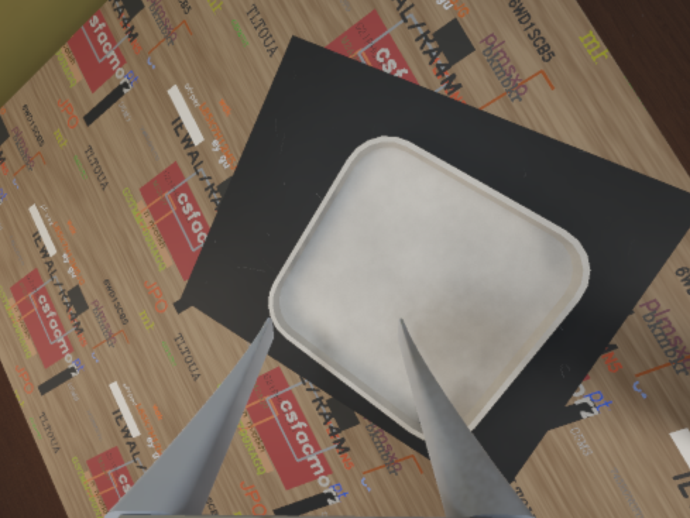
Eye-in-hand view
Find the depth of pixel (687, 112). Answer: About 31.0 inches
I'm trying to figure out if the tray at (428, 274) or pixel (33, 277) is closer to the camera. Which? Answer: The tray at (428, 274)
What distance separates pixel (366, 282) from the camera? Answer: About 11.2 inches
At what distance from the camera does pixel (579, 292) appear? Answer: About 9.0 inches
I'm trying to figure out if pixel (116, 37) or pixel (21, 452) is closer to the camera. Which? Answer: Pixel (116, 37)
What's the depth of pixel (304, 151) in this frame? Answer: About 11.7 inches
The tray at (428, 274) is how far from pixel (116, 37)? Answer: About 18.5 inches
